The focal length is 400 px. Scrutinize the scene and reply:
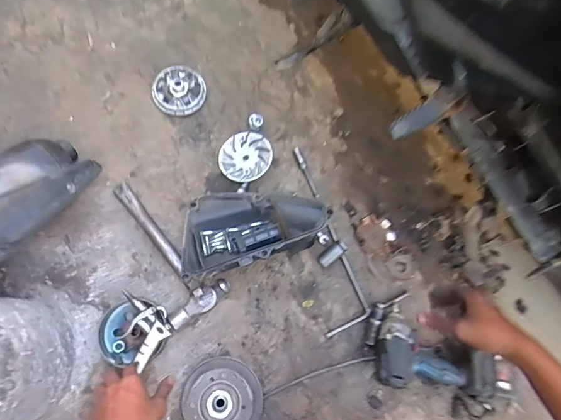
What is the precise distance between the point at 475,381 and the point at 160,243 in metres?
0.630

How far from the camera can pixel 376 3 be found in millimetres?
633

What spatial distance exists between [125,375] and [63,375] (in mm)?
212

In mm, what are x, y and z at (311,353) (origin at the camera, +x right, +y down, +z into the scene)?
(59, 271, 757)

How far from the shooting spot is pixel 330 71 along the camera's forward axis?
3.172 ft

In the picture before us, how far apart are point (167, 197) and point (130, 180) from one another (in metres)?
0.083

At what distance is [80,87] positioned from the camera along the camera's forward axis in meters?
0.841

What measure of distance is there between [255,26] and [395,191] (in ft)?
1.649

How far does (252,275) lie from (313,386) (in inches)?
9.22

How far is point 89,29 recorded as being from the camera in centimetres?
87.4

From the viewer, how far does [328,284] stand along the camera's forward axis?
79.5cm

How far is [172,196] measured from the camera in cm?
81.0

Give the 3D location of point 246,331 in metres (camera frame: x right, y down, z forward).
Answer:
(-0.065, 0.231, 0.760)

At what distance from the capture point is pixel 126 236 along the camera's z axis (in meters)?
0.781

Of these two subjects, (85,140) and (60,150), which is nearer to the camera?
(60,150)

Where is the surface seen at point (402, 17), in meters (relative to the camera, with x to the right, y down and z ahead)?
(0.195, -0.308, 0.630)

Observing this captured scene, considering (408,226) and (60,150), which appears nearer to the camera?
(60,150)

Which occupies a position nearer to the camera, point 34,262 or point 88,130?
point 34,262

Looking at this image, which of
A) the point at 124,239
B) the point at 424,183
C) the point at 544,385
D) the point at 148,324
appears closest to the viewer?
the point at 544,385

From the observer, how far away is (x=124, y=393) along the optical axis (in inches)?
19.68

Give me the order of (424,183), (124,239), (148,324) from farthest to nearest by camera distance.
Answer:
(424,183), (124,239), (148,324)

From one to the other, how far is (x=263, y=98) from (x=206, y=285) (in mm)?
429

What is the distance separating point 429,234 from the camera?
837 mm
